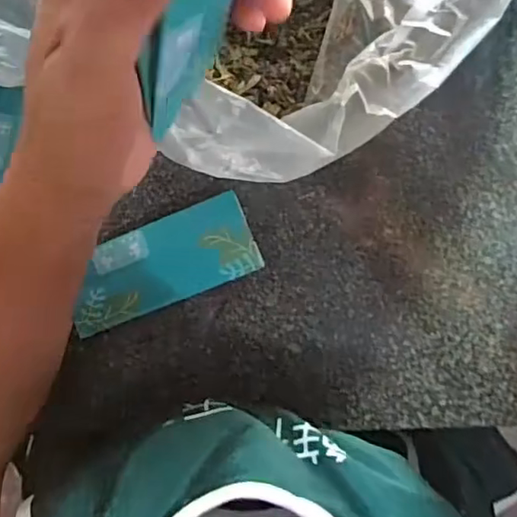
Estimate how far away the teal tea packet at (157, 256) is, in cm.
37.7
